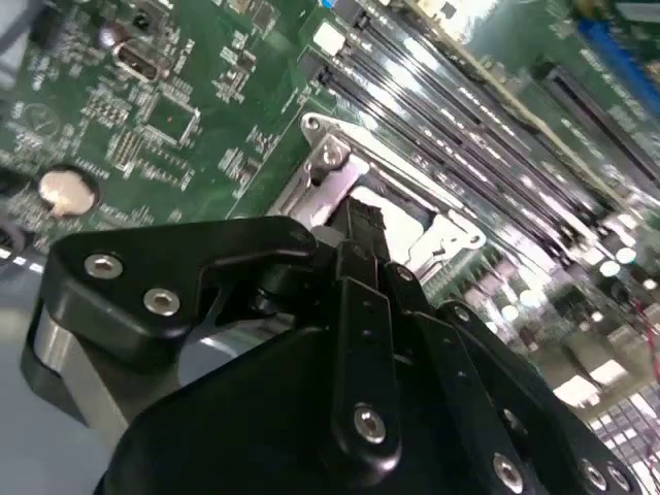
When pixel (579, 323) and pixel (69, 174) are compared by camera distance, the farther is pixel (579, 323).
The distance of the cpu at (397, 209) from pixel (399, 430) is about five inches.
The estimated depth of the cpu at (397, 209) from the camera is seven inches.
